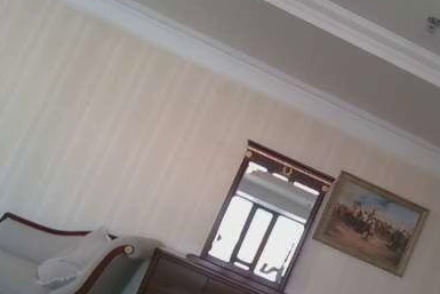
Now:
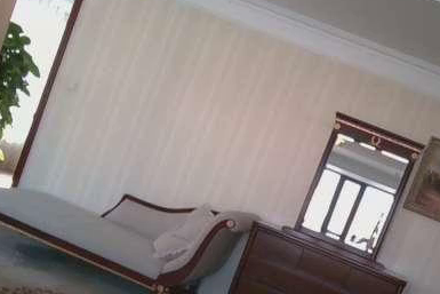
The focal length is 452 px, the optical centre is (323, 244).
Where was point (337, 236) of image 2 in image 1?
[246, 265]
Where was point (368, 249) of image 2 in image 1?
[277, 280]
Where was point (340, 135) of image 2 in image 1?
[251, 163]
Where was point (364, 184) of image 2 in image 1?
[275, 213]
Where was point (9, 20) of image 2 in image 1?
out of view
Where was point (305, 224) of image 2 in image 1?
[212, 253]
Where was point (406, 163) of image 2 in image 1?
[316, 194]
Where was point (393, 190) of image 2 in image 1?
[304, 220]
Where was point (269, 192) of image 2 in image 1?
[174, 218]
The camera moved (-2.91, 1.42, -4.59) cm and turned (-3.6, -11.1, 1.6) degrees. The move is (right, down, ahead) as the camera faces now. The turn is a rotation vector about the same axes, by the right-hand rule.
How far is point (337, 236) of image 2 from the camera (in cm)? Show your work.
Same point in image 1: (246, 265)
Lens distortion: small
Without the rotation = (246, 265) rotated by (3.6, 11.1, -1.6) degrees = (335, 237)
Parallax in x = 335 - 337 = -2 px, too small to triangulate
Depth by eye ≈ 363.1 cm
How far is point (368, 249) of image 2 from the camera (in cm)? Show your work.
Same point in image 1: (277, 280)
Lens distortion: small
Without the rotation = (277, 280) rotated by (3.6, 11.1, -1.6) degrees = (365, 251)
Parallax in x = 365 - 368 = -3 px, too small to triangulate
Depth by eye ≈ 361.8 cm
